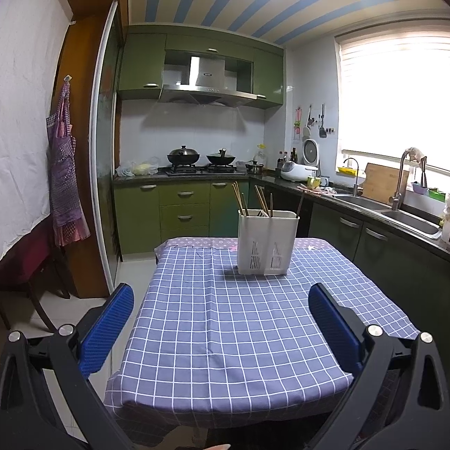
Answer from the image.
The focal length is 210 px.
Q: 8 centimeters of clearance, enough for the white utensil holder at <265, 239>?
A: No
Q: Need the closer of the blue checked cloth at <223, 349> and the white utensil holder at <265, 239> to the camera.
A: The blue checked cloth
Q: How far apart are the blue checked cloth at <223, 349> and the white utensil holder at <265, 239> in real space, point to point in cm? Round it.
A: 28 centimeters
